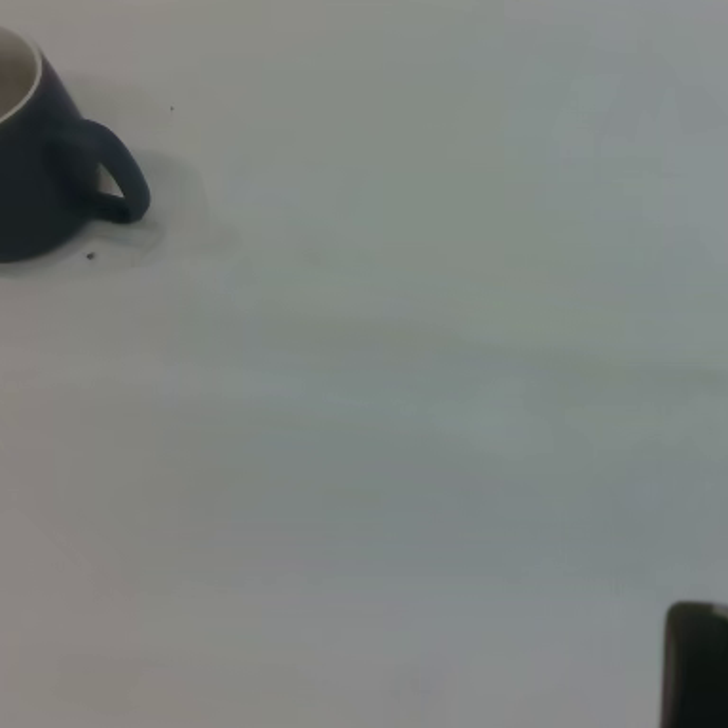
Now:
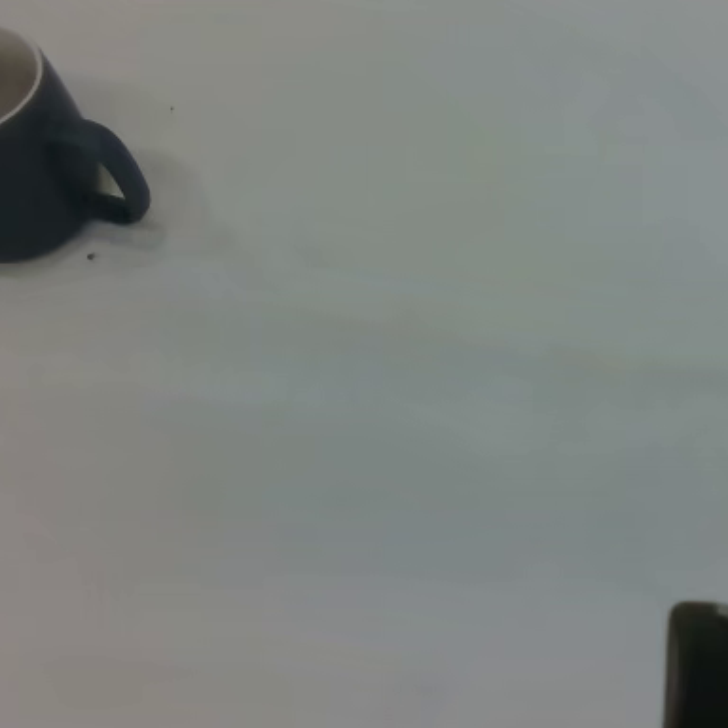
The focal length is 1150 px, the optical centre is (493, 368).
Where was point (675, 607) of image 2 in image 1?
[672, 607]
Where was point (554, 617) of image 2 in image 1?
[552, 616]
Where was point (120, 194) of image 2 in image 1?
[120, 193]
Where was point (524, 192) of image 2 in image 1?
[523, 191]
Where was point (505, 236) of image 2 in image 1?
[504, 235]
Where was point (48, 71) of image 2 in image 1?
[47, 71]
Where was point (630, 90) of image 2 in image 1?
[629, 89]
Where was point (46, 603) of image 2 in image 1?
[45, 603]
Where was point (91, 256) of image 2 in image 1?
[91, 256]
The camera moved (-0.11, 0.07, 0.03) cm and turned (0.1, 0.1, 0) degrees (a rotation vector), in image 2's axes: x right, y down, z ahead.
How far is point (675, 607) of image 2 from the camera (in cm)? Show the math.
Same point in image 1: (672, 607)
Lens distortion: small
With the camera's turn undone = (672, 607) rotated by (-0.1, -0.1, 0) degrees = (670, 609)
Disparity in x = 670 - 675 = -5 px, too small to triangulate
Estimated depth ≈ 47.3 cm
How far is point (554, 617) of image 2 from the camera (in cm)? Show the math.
Same point in image 1: (552, 616)
Lens distortion: small
With the camera's turn undone = (552, 616) rotated by (-0.1, -0.1, 0) degrees = (550, 618)
Disparity in x = 550 - 554 = -4 px, too small to triangulate
Estimated depth ≈ 47.0 cm
